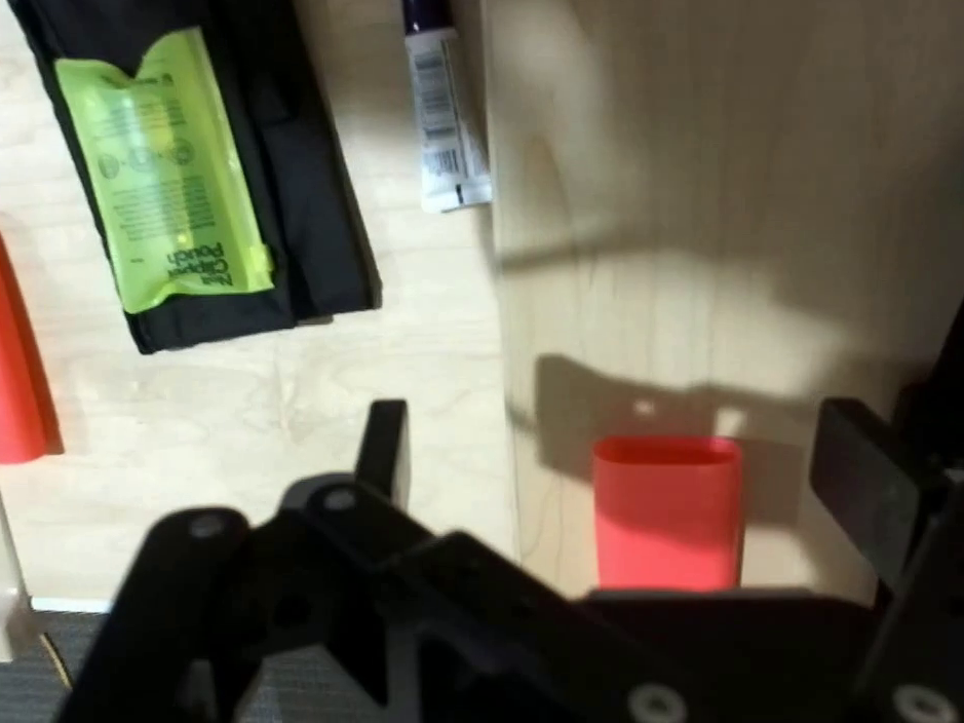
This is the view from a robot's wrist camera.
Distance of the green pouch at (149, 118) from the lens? It's 27.6cm away.
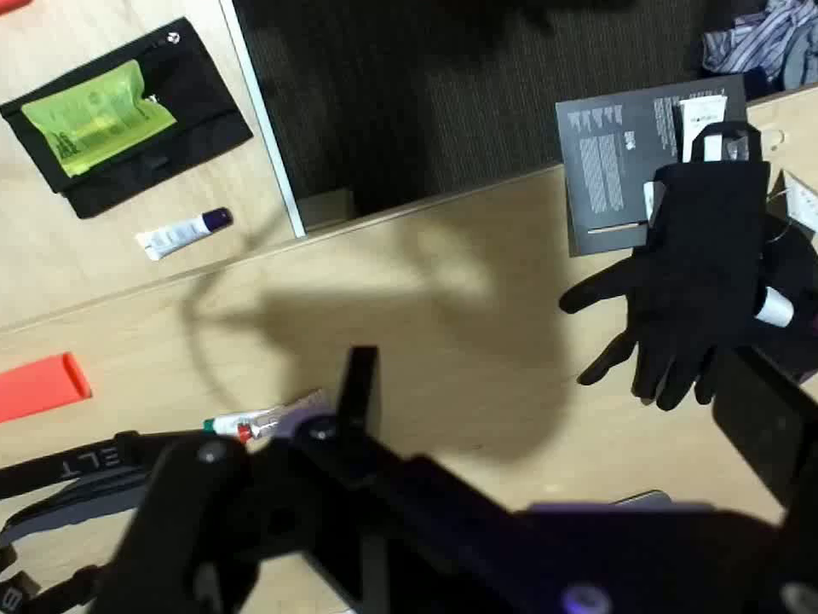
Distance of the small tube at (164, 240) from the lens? It's 55.5cm away.
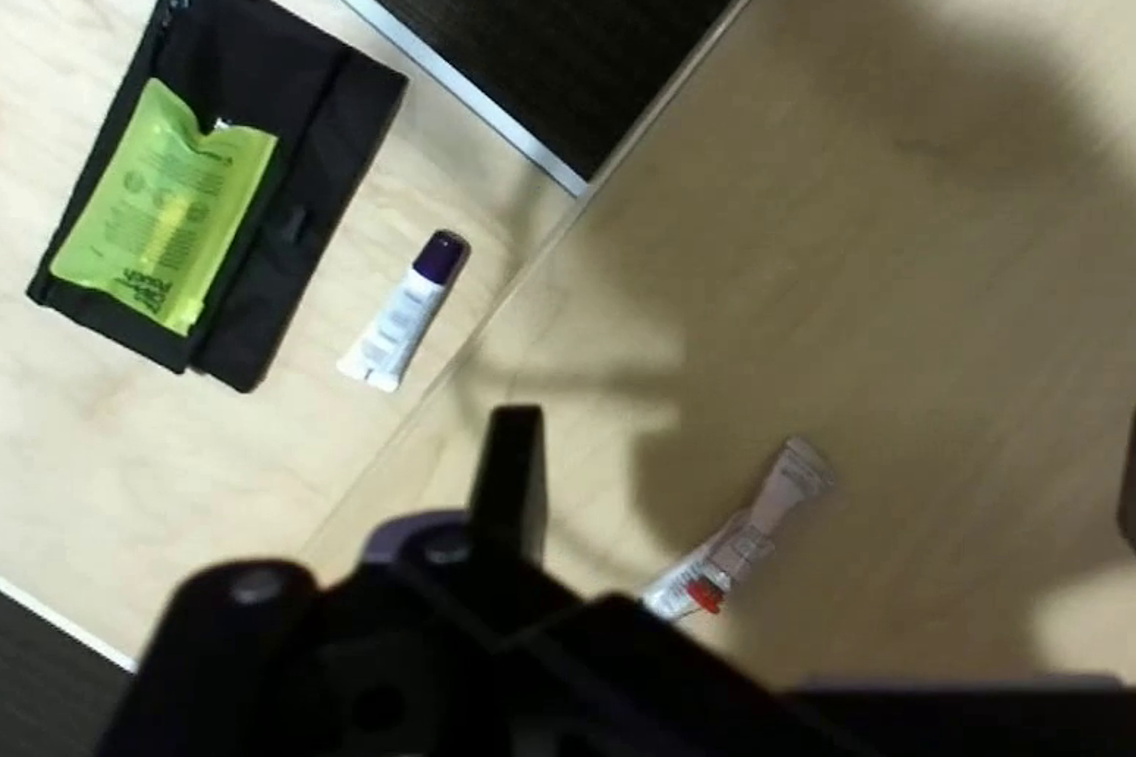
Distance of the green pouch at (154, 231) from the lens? It's 46.2cm away.
